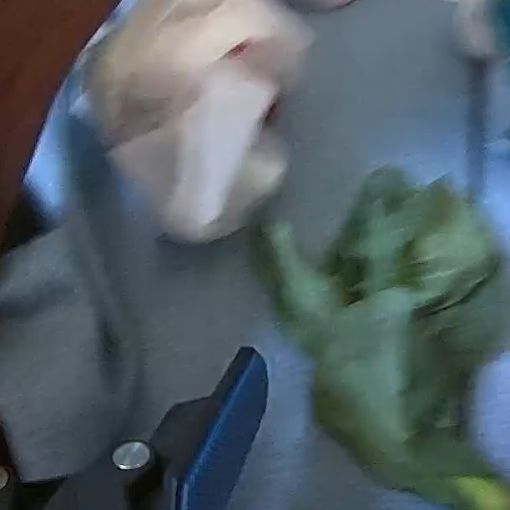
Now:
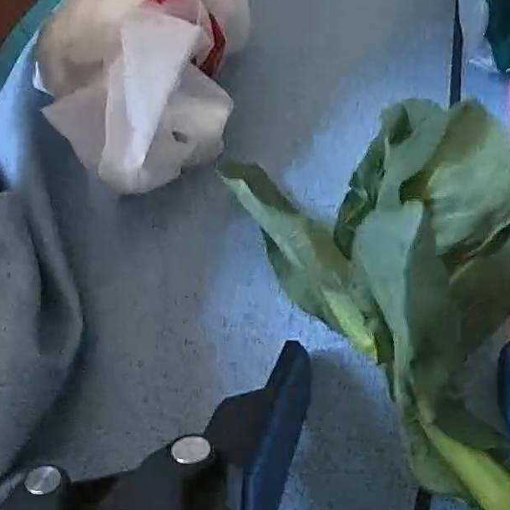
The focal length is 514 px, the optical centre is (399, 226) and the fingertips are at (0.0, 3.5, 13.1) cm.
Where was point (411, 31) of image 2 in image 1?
[432, 101]
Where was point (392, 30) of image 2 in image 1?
[415, 97]
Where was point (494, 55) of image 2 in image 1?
out of view
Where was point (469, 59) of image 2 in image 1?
[491, 142]
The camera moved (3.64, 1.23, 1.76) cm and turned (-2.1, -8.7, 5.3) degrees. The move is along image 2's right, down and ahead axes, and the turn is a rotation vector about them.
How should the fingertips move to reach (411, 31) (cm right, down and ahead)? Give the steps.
In image 1: (432, 101)
Lens distortion: small
With the camera's turn undone = (432, 101) rotated by (2.1, 8.7, -5.3) degrees = (499, 72)
Disparity in x = 499 - 411 = 88 px
Pixels from centre = 499 - 399 = 100 px
Depth = (focal length * move right - pixels from centre * move ahead) / disparity = (514 * 3.64 - 100 * 1.76) / 88 = (1870.96 - 176) / 88 = 1694.96 / 88 = 19.3 cm
Right of the camera ≈ 0.5 cm
Down from the camera ≈ -7.7 cm
Offset = (right, down, depth) - fingertips = (0.5, -7.7, 19.3) - (0.0, 3.5, 13.1) = (0.5, -11.2, 6.2) cm
Between the fingers? no
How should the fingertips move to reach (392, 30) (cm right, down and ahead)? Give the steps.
In image 1: (415, 97)
Lens distortion: small
With the camera's turn undone = (415, 97) rotated by (2.1, 8.7, -5.3) degrees = (481, 70)
Disparity in x = 481 - 392 = 89 px
Pixels from centre = 481 - 399 = 82 px
Depth = (focal length * move right - pixels from centre * move ahead) / disparity = (514 * 3.64 - 82 * 1.76) / 89 = (1870.96 - 144.32) / 89 = 1726.64 / 89 = 19.4 cm
Right of the camera ≈ -0.3 cm
Down from the camera ≈ -7.8 cm
Offset = (right, down, depth) - fingertips = (-0.3, -7.8, 19.4) - (0.0, 3.5, 13.1) = (-0.3, -11.3, 6.3) cm
Between the fingers? no
